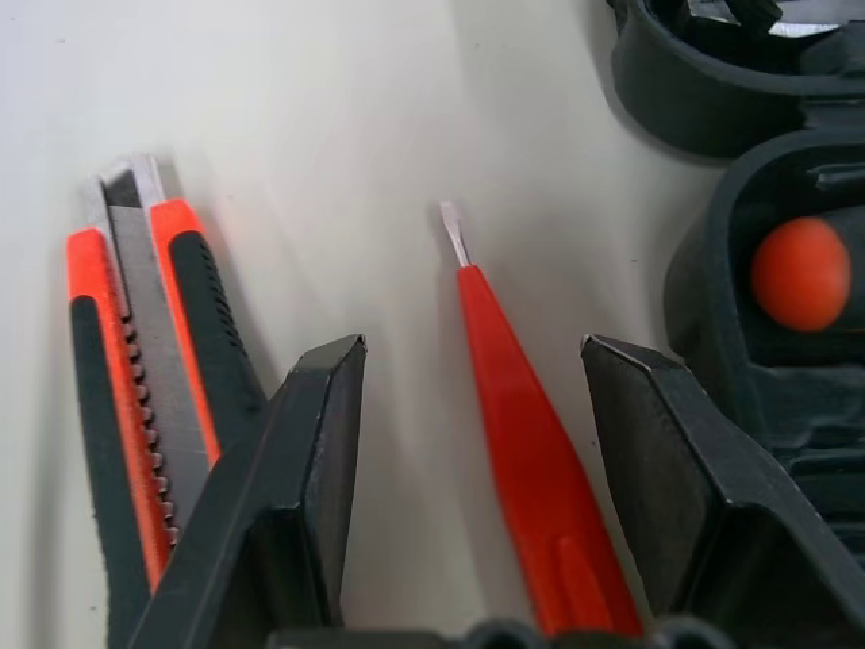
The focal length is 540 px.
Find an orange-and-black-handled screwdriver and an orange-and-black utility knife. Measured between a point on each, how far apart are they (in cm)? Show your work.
Orange-and-black-handled screwdriver: at (577, 588), depth ≈ 9.2 cm
Orange-and-black utility knife: at (169, 392), depth ≈ 10.3 cm
Offset across the image ≈ 8.3 cm
Depth offset = 10.3 - 9.2 = 1.1 cm
Total distance = sqrt(offset across the image^2 + depth offset^2) = sqrt(8.3^2 + 1.1^2) = 8.4 cm
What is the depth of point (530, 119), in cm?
13.6
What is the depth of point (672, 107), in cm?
11.9
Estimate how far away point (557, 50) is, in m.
0.144
